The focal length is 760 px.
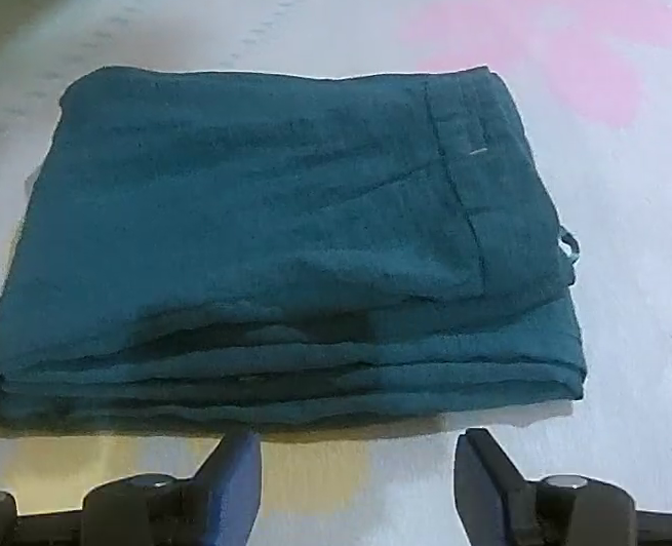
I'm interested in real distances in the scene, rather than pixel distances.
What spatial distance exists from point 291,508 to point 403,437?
53mm

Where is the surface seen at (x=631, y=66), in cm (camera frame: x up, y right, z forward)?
(14.4, 20.2, 49.3)

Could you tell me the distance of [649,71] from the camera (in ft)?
1.594

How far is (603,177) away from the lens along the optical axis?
0.413 metres

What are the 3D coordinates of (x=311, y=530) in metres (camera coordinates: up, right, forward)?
(-0.096, -0.010, 0.278)

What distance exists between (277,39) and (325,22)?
0.143 feet

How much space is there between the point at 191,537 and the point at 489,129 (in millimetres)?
317

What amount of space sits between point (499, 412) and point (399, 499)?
56 millimetres

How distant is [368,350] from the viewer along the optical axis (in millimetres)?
322

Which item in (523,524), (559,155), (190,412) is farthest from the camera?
(559,155)

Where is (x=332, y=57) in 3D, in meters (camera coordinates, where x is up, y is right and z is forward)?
(0.160, -0.003, 0.562)

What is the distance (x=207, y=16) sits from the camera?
0.654 metres

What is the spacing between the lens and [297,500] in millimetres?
289

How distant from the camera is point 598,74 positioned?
1.608 ft

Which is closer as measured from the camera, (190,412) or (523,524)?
(523,524)

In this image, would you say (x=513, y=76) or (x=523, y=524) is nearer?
(x=523, y=524)

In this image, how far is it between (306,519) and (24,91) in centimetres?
48.4

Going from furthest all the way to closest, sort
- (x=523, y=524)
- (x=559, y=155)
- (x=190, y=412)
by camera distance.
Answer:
(x=559, y=155)
(x=190, y=412)
(x=523, y=524)

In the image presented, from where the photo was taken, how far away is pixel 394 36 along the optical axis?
0.573 metres

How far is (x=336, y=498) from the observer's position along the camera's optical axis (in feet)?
0.946

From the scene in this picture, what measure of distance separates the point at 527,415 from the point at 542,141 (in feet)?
0.666

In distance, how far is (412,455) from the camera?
299 mm
